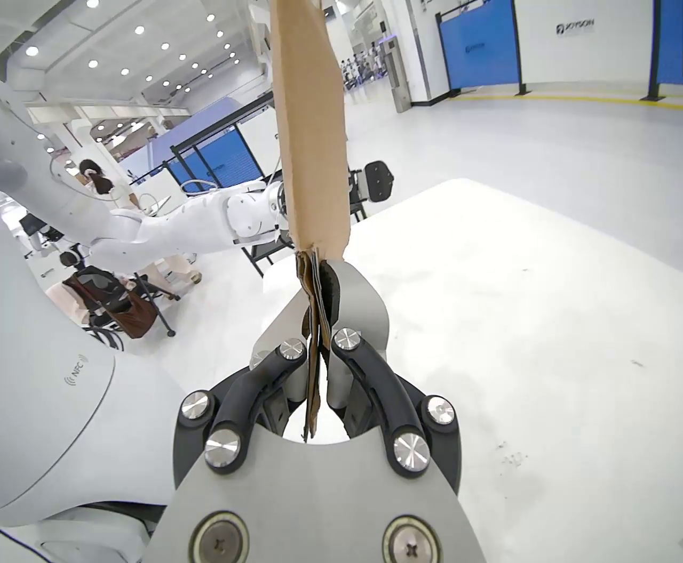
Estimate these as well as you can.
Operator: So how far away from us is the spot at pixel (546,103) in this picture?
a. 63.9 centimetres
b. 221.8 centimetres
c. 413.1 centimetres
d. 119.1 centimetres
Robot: b. 221.8 centimetres
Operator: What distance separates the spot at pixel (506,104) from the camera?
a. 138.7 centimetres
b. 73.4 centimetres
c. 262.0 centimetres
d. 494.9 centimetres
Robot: c. 262.0 centimetres
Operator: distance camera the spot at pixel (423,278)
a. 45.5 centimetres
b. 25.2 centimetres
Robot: a. 45.5 centimetres
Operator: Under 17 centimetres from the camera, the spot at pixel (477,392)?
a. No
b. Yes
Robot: a. No
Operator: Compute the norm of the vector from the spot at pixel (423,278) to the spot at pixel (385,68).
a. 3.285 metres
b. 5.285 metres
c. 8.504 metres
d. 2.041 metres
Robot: b. 5.285 metres
